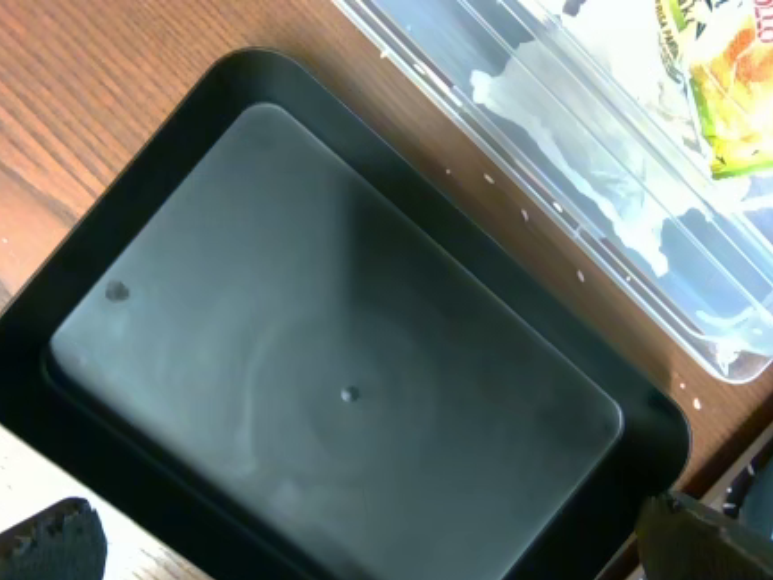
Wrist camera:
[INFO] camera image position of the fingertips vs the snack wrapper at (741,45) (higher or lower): lower
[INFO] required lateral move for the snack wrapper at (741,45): right
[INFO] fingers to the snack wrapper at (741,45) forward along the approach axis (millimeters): 196
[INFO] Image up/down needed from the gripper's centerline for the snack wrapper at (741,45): up
